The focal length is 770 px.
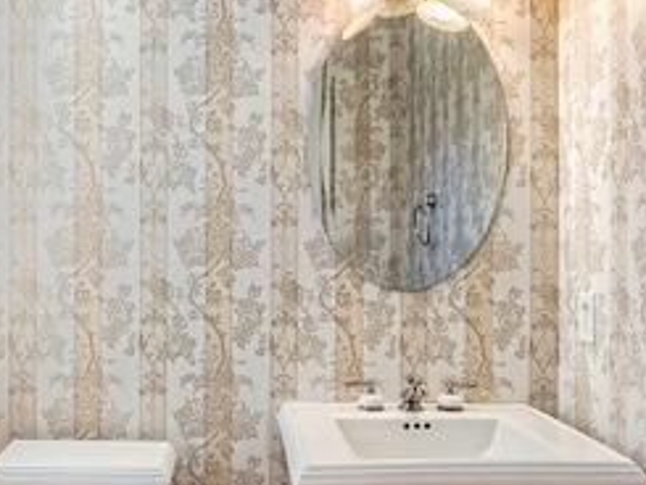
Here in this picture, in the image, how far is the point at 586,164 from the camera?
6.38 ft

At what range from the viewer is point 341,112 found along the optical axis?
2065mm

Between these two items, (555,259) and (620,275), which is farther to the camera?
(555,259)

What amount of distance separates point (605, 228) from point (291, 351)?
81cm

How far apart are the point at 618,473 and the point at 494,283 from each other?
2.30 feet

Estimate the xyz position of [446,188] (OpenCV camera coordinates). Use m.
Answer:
(0.32, -0.14, 2.10)

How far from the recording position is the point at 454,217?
6.89 ft

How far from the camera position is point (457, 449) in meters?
1.92

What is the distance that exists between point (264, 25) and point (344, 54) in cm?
22

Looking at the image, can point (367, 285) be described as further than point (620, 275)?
Yes

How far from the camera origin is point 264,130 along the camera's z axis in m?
2.04

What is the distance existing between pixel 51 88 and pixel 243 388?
94cm

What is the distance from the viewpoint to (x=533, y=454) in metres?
1.69

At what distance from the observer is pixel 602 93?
1.86 metres

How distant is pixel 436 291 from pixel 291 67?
2.31 ft

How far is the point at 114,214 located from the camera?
1.97 m

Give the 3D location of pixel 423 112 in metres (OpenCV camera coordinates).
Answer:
(0.25, -0.34, 2.10)

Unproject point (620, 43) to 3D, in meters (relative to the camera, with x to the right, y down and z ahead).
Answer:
(0.63, -0.43, 1.76)

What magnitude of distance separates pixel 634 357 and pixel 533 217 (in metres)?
0.55

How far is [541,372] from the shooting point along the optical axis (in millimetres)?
2122
